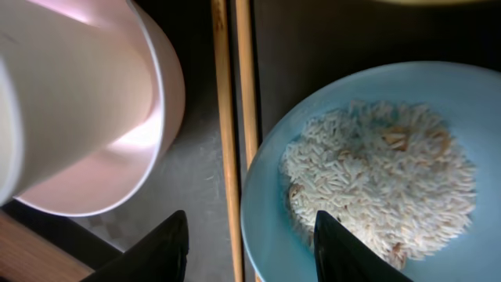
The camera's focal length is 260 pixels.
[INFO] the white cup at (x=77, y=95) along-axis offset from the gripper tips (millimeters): 16
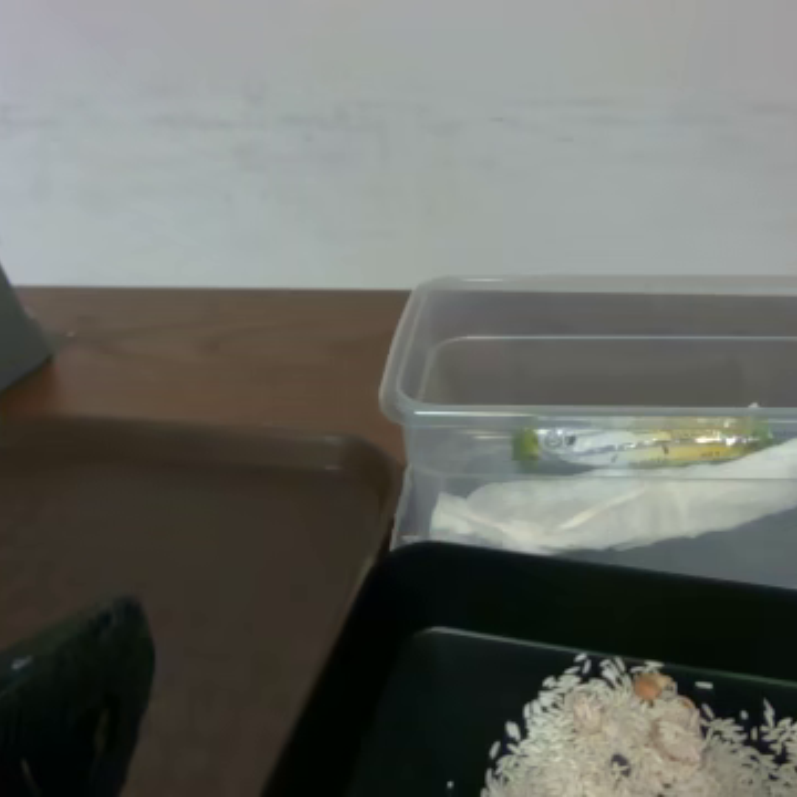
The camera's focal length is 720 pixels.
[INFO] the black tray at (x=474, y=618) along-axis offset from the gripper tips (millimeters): 163
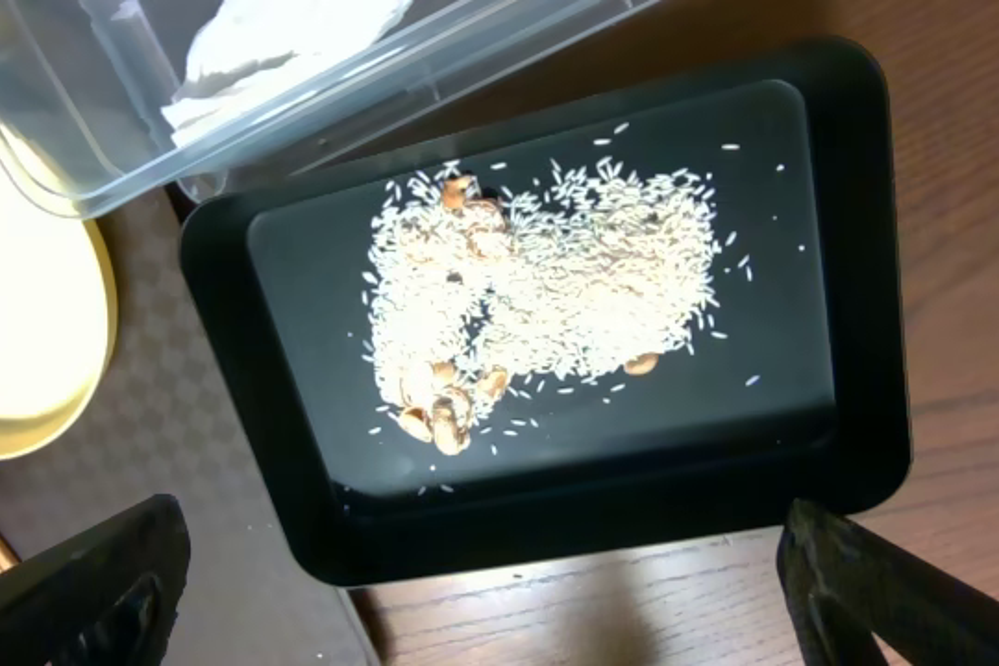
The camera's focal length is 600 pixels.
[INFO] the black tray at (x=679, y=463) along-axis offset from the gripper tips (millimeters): 167
